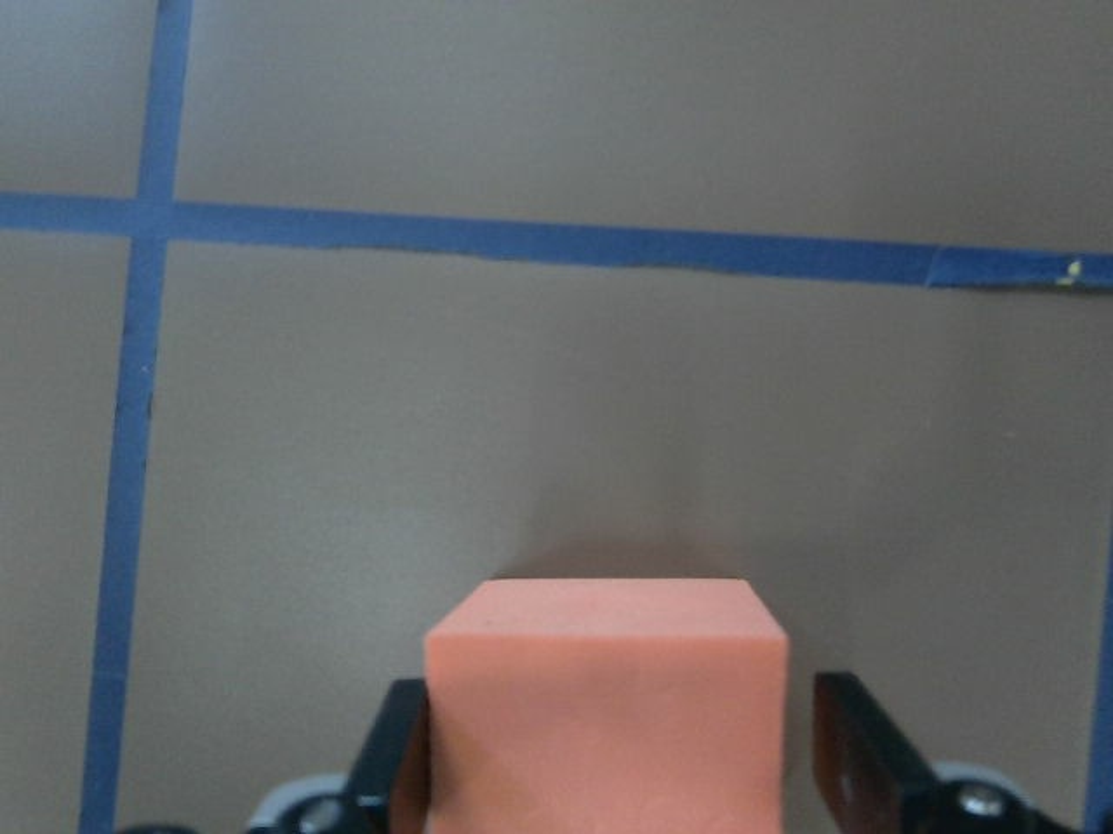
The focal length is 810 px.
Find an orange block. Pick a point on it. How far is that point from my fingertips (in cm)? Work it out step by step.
Where the fingertips would meet: at (619, 710), depth ≈ 16.0 cm
Orange block: at (600, 704), depth ≈ 14.2 cm
Forward = object depth − fingertip depth = 14.2 − 16.0 = -1.8 cm
Right of the fingertips ≈ -0.5 cm
Down from the fingertips ≈ -0.8 cm
Straight-line distance = √(forward² + right² + down²) = √((-1.8)² + (-0.5)² + (-0.8)²) = 2.0 cm
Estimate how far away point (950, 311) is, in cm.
18.6
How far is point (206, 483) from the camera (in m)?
0.205
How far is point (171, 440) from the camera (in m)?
0.206
